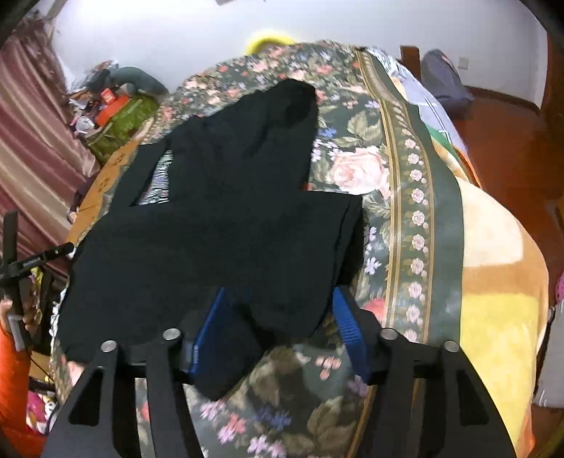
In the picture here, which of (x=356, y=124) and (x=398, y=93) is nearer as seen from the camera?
(x=356, y=124)

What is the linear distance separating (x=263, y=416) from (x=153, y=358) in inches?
4.81

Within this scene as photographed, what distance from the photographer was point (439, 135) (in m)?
0.214

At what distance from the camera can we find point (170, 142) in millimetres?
293

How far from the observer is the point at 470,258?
12.9cm

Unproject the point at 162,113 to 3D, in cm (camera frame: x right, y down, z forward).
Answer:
(-41.5, -41.1, 63.2)

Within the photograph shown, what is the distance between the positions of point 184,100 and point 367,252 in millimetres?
715

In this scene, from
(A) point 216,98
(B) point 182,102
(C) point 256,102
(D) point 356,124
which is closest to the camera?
(D) point 356,124

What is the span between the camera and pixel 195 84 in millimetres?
618

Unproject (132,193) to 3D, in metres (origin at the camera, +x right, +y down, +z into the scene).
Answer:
(-0.222, -0.055, 0.277)

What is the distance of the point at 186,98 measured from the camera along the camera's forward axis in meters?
0.588

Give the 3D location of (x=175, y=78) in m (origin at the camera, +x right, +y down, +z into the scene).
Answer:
(-0.795, -1.147, 1.275)

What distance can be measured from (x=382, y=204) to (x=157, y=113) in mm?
826

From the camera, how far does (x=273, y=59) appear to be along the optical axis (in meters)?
0.535

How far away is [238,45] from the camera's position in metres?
1.064

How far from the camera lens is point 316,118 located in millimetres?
241

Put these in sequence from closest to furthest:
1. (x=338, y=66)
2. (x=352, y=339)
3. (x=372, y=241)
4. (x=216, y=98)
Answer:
1. (x=352, y=339)
2. (x=372, y=241)
3. (x=338, y=66)
4. (x=216, y=98)

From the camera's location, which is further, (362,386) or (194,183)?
(194,183)

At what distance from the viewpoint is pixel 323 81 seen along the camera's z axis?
16.23 inches

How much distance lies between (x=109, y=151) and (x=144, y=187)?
1.705 metres

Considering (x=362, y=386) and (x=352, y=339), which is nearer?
(x=352, y=339)

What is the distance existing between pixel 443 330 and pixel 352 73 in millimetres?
511

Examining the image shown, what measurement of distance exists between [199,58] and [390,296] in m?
1.714
